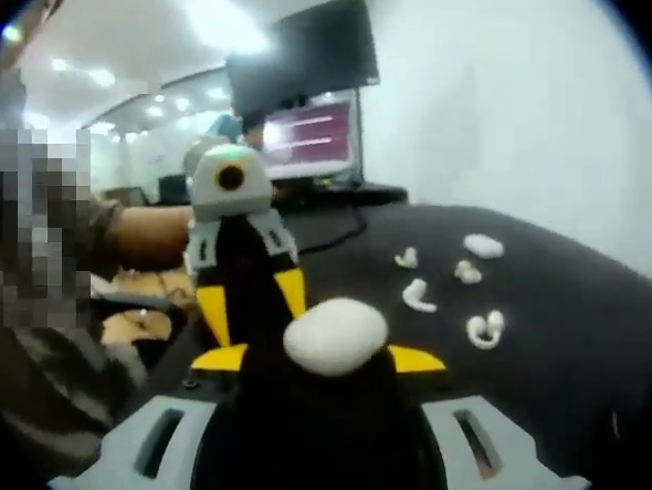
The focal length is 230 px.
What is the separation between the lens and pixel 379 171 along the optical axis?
1.87 metres

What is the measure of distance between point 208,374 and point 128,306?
1.813ft

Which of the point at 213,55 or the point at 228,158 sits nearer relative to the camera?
the point at 228,158

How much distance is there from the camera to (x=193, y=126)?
7.643 ft

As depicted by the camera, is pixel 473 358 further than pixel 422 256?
No

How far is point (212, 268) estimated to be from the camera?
0.546 ft

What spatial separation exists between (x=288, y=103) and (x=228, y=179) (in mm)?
726

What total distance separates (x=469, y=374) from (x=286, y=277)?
0.14 meters

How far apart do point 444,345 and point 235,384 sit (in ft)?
0.41

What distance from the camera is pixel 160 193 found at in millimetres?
1949

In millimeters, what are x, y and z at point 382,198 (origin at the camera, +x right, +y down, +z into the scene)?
(336, -273, 1337)

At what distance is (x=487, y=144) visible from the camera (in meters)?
0.58

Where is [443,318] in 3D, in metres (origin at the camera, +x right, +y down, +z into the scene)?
(0.090, 0.056, 0.157)

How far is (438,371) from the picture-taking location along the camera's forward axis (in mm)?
71

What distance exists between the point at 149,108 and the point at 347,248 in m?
3.56

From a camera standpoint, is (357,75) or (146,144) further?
(146,144)

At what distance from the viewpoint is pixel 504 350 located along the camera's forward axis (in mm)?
109

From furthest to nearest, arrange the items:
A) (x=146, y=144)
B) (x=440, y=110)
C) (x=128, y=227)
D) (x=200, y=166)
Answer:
(x=146, y=144) > (x=440, y=110) > (x=128, y=227) > (x=200, y=166)

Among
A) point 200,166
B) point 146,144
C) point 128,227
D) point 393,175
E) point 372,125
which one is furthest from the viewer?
point 146,144

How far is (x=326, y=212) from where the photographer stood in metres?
0.61

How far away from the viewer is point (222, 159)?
0.17m

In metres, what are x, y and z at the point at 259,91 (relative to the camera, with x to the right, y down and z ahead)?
(-0.254, -0.594, 0.738)

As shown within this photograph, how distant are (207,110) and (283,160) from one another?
7.881 ft
